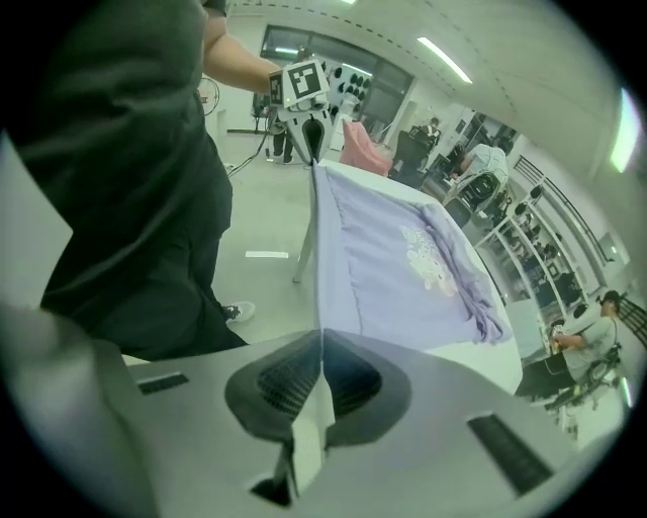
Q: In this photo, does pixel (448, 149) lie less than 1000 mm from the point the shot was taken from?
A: No
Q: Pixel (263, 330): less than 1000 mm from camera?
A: Yes
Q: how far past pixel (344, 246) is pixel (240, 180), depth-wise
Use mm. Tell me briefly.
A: Looks like 1325 mm.
